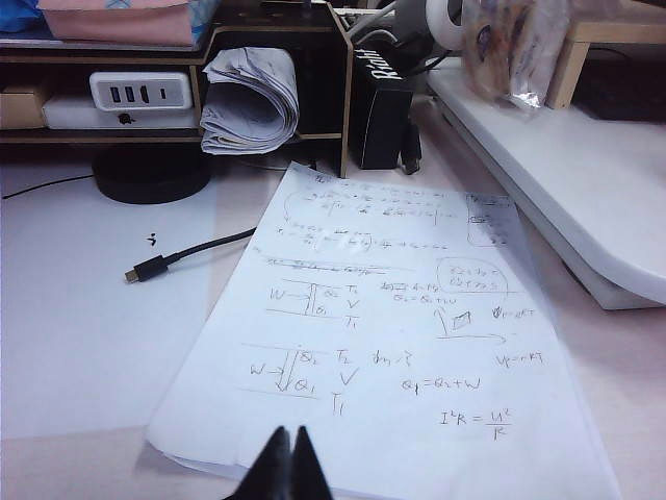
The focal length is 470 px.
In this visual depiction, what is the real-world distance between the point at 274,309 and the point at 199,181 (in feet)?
0.573

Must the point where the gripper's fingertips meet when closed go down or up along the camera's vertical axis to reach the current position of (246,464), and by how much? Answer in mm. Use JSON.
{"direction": "down", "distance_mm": 62}

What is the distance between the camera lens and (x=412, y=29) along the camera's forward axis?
604mm

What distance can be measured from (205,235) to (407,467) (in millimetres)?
231

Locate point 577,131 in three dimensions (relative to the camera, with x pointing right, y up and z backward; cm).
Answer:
(22.3, 10.9, -44.7)

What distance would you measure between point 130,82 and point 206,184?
4.05 inches

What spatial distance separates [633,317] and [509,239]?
105 millimetres

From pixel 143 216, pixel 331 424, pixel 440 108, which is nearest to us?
pixel 331 424

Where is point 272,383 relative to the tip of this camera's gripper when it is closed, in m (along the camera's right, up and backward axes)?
(-0.028, -0.037, -0.163)

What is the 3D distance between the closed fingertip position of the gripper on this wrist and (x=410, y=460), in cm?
15.3

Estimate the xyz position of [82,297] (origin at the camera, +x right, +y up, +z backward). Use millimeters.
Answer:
(-166, -32, -308)

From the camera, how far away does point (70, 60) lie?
369 millimetres

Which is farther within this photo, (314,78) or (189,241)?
(314,78)

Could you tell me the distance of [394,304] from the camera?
0.319 m

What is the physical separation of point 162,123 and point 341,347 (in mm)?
266

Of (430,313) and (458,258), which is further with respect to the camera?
(458,258)

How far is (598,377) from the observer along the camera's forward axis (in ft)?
0.914

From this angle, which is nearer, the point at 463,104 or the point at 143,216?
the point at 143,216

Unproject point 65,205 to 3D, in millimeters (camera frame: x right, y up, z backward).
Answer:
(-228, 36, -396)

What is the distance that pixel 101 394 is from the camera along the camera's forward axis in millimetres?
250

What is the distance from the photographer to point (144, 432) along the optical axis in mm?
234

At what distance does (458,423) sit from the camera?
247mm

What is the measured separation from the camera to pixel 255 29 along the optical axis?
46.7cm

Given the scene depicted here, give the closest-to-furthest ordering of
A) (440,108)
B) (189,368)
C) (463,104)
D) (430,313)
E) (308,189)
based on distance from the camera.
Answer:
(189,368) < (430,313) < (308,189) < (463,104) < (440,108)

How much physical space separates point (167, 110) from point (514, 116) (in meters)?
0.328

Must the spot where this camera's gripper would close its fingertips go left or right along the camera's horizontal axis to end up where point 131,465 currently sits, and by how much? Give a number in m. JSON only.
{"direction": "left", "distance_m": 0.087}

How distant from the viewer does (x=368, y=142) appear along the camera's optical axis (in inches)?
18.34
